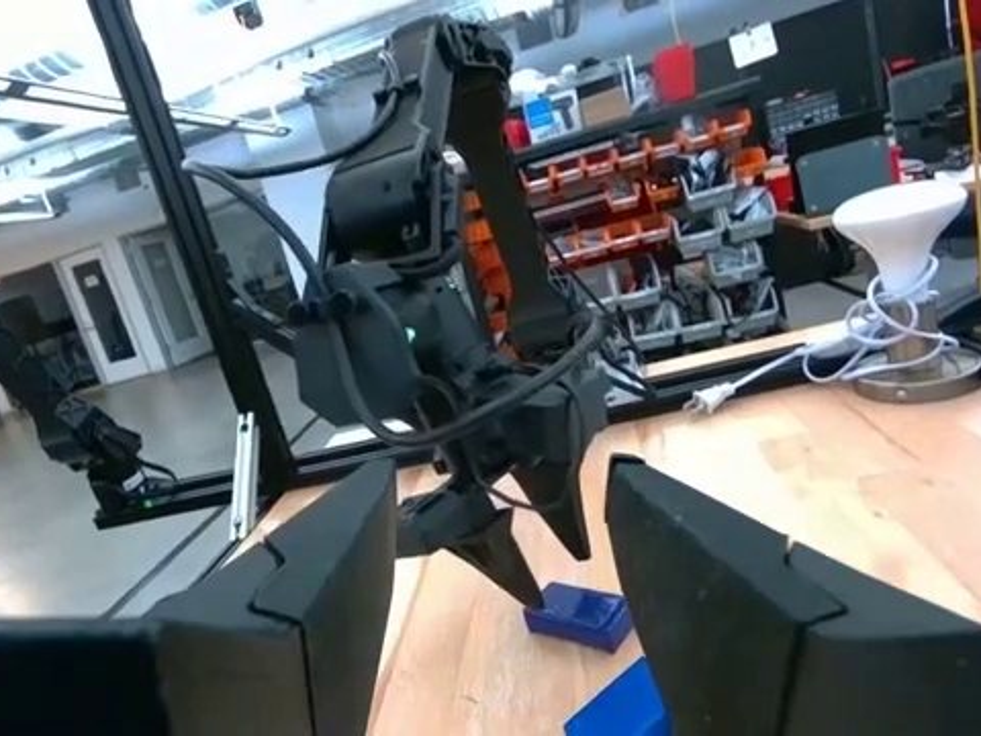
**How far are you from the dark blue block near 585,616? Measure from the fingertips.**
32.7 cm

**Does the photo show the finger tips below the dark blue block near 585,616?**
no

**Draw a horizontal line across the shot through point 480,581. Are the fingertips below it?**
no

